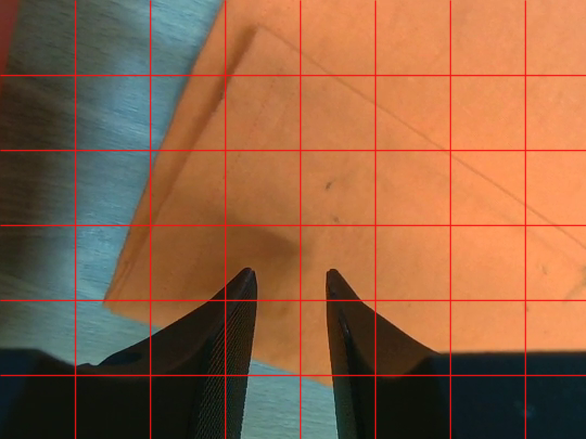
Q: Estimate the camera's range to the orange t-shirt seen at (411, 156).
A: 16.5 cm
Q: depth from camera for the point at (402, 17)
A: 14.9 cm
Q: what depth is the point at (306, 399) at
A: 18.8 cm
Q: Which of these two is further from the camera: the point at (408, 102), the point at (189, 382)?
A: the point at (408, 102)
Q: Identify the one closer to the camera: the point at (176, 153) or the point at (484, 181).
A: the point at (176, 153)
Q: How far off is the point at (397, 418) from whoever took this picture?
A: 4.8 cm
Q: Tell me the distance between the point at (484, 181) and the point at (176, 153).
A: 12.3 cm
